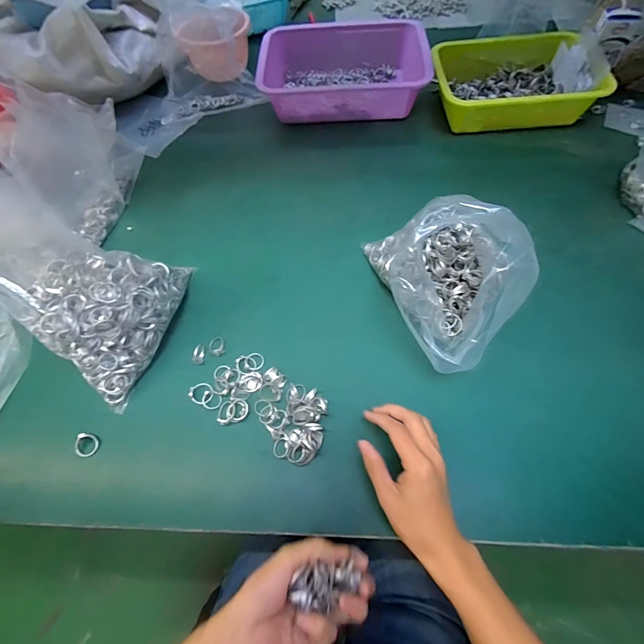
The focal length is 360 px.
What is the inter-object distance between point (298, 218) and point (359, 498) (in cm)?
41.5

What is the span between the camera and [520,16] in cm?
81.0

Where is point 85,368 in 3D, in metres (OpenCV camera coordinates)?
(-0.276, 0.054, 0.417)

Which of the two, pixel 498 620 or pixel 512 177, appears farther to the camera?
pixel 512 177

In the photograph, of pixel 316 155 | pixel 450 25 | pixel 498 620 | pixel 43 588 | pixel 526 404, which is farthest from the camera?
pixel 43 588

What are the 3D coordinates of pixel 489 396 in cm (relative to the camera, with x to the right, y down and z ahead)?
(24.2, 10.7, 52.1)

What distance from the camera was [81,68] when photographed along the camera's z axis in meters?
0.664

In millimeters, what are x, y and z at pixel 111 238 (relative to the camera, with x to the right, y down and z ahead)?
(-338, -135, 573)

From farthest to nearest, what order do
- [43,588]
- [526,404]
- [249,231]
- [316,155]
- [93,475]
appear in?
1. [43,588]
2. [316,155]
3. [249,231]
4. [526,404]
5. [93,475]

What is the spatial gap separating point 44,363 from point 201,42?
0.627m

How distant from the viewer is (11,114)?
1.602 feet

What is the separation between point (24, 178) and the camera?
0.511 m

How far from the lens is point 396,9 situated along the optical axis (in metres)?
0.859

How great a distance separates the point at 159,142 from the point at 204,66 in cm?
18.4

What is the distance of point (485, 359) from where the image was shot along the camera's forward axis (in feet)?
1.739

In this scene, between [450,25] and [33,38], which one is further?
[450,25]

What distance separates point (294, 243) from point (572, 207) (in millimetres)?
432

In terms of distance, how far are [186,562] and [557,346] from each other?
1.064 m

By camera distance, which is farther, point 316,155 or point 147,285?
point 316,155

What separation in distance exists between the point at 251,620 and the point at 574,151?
758mm

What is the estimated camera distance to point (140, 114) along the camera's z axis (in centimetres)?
72.3

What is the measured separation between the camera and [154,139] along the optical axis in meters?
0.691

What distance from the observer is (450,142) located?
0.621m
